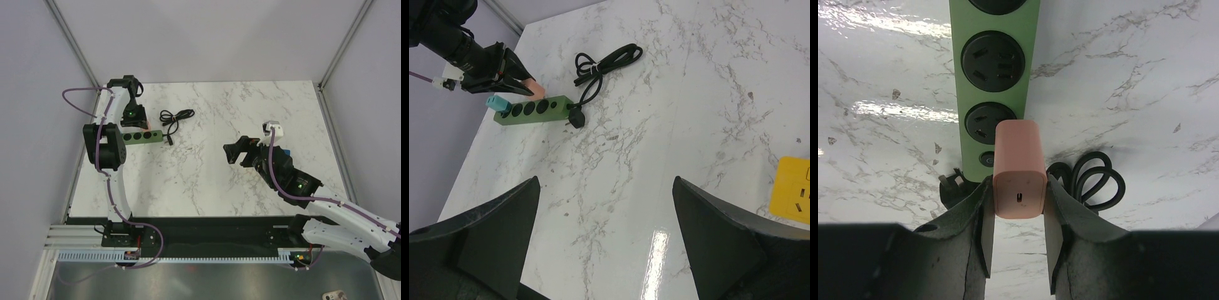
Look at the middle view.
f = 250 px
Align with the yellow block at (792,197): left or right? Easy: right.
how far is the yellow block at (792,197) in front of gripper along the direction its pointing About 3.2 cm along the axis.
